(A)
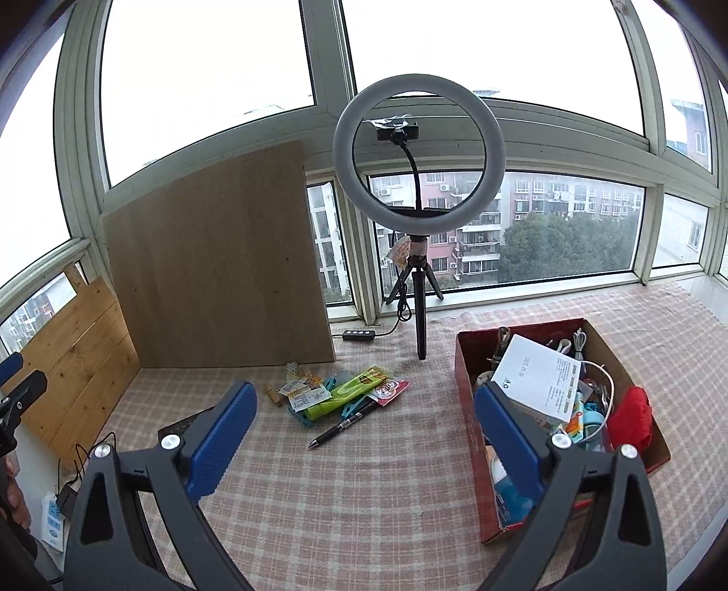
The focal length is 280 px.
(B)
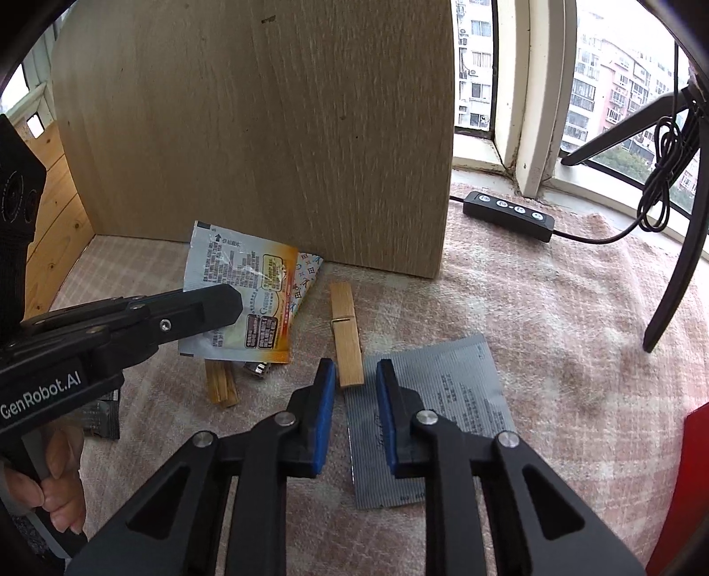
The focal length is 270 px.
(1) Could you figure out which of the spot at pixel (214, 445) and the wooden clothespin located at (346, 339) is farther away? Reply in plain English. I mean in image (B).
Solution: The wooden clothespin located at (346, 339) is farther.
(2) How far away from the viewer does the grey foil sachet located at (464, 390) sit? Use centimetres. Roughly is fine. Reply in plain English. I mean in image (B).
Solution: I'd estimate 12 cm.
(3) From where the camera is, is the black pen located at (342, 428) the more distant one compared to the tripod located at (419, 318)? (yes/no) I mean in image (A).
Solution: no
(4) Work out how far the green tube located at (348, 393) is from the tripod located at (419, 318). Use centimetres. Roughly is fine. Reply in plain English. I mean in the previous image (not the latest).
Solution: I'd say 18 cm.
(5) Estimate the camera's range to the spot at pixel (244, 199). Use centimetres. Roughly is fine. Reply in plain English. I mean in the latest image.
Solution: It's about 16 cm away.
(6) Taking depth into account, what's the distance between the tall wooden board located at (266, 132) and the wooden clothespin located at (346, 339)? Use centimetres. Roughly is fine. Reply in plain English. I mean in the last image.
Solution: About 12 cm.
